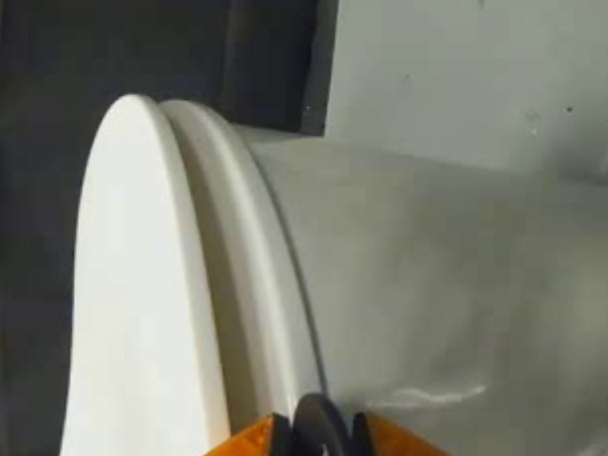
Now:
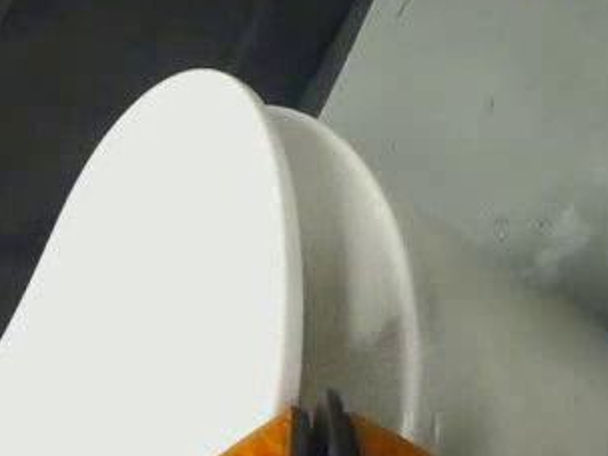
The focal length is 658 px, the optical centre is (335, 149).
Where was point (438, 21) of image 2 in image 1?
out of view
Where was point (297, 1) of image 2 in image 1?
out of view
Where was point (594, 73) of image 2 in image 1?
out of view
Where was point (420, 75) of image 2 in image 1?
[410, 1]
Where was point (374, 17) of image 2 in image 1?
out of view
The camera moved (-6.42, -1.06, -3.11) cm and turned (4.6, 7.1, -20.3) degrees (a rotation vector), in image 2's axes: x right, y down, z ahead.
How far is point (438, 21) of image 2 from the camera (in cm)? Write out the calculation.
Same point in image 1: out of view, so can't triangulate
Depth by eye: about 95.0 cm
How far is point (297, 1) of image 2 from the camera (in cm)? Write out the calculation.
Same point in image 1: out of view, so can't triangulate
Depth by eye: about 115.2 cm
